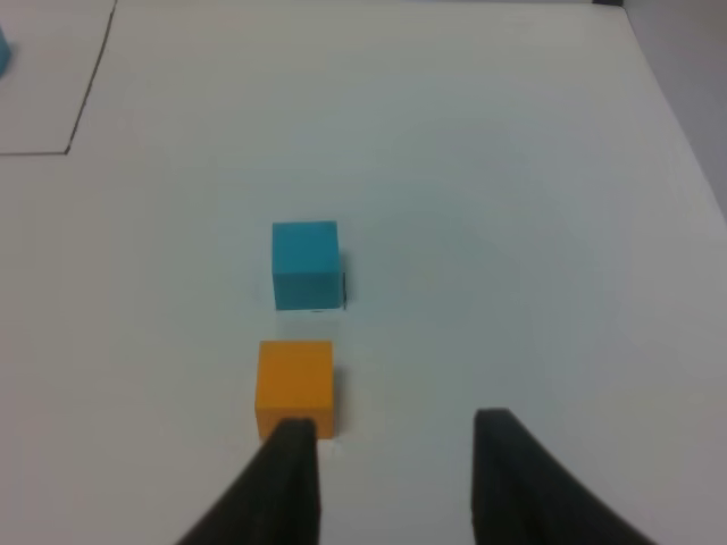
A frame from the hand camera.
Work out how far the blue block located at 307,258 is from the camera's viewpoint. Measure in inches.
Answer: 15.9 inches
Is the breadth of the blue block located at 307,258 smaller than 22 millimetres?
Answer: No
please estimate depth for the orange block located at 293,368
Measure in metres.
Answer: 0.361 metres
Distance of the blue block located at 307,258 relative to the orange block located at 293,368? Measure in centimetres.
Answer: 7.4 centimetres
